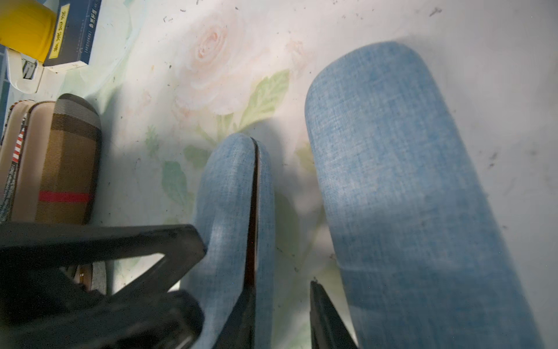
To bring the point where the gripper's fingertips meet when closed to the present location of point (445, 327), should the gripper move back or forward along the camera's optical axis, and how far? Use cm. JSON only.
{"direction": "back", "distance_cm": 2.6}

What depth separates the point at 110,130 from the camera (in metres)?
0.260

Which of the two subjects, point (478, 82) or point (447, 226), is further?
point (478, 82)

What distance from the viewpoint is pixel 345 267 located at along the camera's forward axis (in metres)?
0.090

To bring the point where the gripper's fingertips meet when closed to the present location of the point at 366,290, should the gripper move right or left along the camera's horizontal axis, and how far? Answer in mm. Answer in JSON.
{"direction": "right", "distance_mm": 37}

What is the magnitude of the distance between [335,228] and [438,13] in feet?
0.433

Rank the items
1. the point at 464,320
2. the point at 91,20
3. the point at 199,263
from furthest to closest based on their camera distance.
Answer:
the point at 91,20 → the point at 199,263 → the point at 464,320

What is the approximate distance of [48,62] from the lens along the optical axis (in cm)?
34.8

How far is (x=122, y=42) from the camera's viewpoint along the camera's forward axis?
0.271 meters

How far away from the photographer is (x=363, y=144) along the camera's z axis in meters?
0.088

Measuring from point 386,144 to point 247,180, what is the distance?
0.228 ft

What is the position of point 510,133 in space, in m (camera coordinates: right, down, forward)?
(0.113, -0.021, 0.096)

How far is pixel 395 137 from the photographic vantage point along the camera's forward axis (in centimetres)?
8.2

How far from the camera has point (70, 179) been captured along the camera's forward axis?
0.210 m

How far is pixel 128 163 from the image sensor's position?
9.21 inches

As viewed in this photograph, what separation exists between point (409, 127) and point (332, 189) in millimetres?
39

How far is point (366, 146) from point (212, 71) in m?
0.168

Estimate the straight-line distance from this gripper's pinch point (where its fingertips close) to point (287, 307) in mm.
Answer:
49

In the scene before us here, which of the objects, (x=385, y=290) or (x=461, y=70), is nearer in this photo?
(x=385, y=290)

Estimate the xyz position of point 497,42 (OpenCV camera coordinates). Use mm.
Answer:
(113, -66, 102)

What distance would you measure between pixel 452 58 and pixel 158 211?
0.257 metres

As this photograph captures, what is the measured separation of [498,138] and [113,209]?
34.4 cm

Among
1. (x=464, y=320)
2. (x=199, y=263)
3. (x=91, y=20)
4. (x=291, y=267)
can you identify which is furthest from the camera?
(x=91, y=20)

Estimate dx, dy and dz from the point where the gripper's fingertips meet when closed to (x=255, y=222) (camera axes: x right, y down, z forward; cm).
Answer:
(-1.3, -2.9, 1.0)

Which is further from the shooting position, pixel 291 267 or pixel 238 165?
pixel 291 267

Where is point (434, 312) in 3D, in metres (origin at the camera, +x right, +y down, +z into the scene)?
(0.056, 0.045, 0.071)

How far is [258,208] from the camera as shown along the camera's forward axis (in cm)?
10.8
